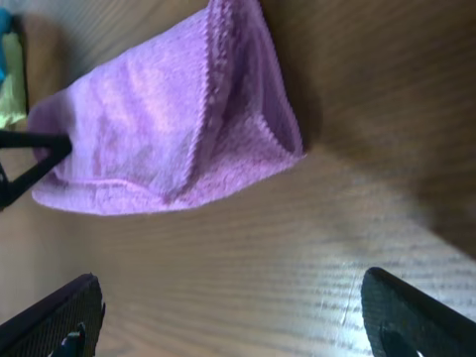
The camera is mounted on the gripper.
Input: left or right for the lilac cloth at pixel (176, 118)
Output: Left, that's it.
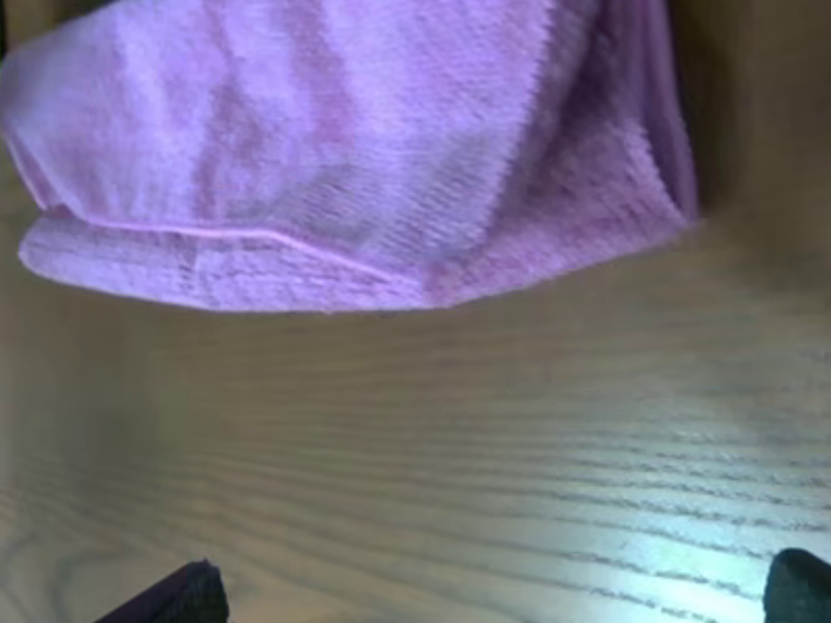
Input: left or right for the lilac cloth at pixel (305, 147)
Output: Left, that's it.
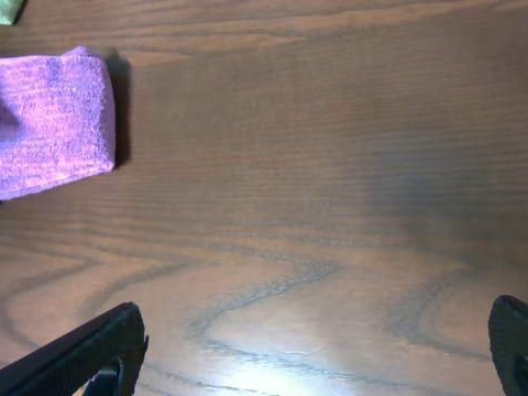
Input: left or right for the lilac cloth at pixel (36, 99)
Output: Left, that's it.
